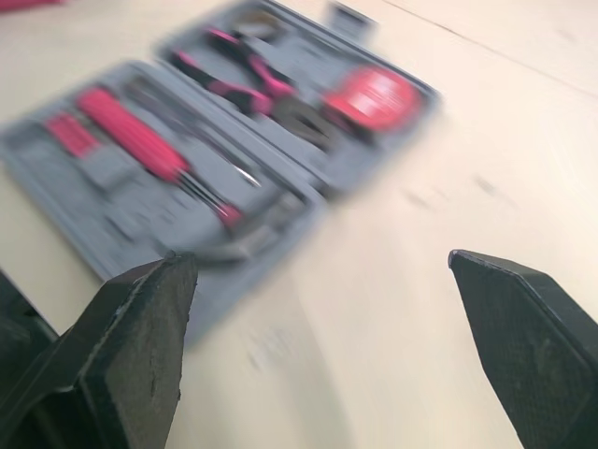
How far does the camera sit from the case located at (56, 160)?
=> roughly 222 millimeters
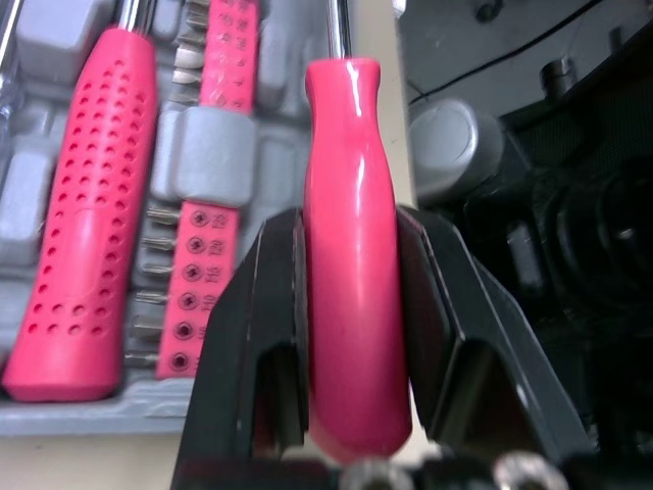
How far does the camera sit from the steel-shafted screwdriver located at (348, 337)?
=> roughly 71 millimeters
